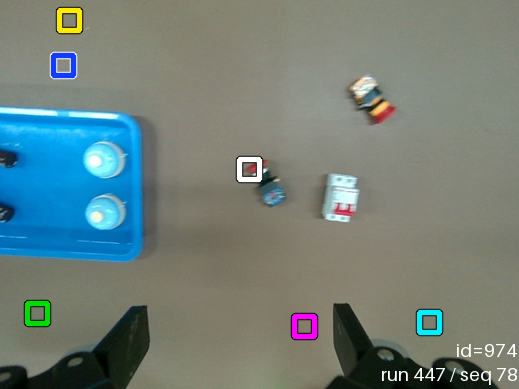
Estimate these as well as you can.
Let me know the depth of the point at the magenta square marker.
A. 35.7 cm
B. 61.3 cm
B. 61.3 cm
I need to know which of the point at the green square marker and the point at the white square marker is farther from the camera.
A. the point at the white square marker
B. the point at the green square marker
B. the point at the green square marker
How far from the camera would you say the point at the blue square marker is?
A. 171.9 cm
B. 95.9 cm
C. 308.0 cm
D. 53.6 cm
D. 53.6 cm
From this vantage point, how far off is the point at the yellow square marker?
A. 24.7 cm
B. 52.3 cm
B. 52.3 cm
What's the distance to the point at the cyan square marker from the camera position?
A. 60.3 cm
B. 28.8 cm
A. 60.3 cm
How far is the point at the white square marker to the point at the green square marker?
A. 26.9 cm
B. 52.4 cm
B. 52.4 cm
